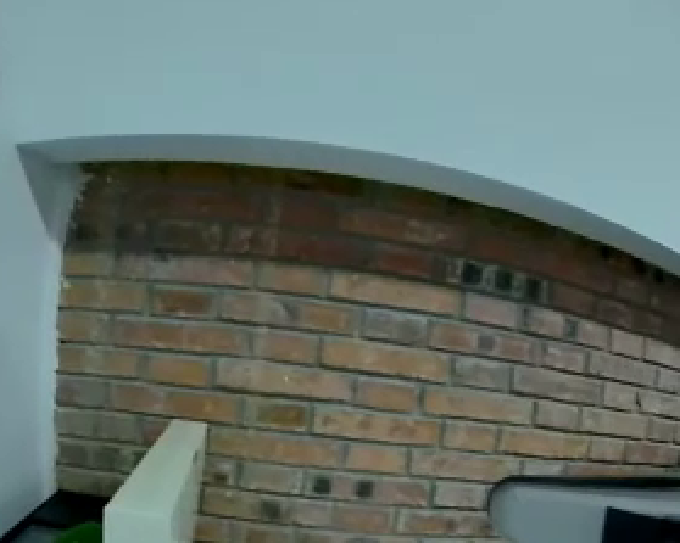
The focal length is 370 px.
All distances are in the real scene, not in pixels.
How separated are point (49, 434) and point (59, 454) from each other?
45 mm

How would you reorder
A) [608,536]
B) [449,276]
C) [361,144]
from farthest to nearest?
[449,276], [361,144], [608,536]

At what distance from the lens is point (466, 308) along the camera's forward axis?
72.3cm

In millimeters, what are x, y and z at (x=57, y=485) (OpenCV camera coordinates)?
(-567, 392, 513)

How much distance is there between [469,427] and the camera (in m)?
0.68

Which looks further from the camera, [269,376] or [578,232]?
[578,232]

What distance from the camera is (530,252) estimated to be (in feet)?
2.53

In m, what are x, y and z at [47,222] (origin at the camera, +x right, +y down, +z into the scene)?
(-0.525, -0.128, 0.583)

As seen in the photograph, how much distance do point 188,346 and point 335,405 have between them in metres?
0.29

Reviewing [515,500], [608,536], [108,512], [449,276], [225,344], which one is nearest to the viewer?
[608,536]

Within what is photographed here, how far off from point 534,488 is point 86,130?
67.5 cm

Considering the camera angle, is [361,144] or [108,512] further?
[361,144]

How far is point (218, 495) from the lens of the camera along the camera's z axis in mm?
566

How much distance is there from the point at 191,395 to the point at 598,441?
90.9 cm

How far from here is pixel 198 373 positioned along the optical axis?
1.998 ft

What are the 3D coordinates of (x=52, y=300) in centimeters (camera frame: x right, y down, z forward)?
(-53.6, 2.0, 58.3)

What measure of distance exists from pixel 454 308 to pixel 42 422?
0.83 metres

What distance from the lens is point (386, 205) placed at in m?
0.73

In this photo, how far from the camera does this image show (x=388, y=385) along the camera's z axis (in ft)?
2.18

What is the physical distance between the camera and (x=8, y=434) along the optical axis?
1.397ft

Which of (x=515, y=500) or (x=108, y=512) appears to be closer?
(x=515, y=500)

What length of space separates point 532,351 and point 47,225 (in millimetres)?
978

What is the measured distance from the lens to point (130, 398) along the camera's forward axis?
0.58 meters
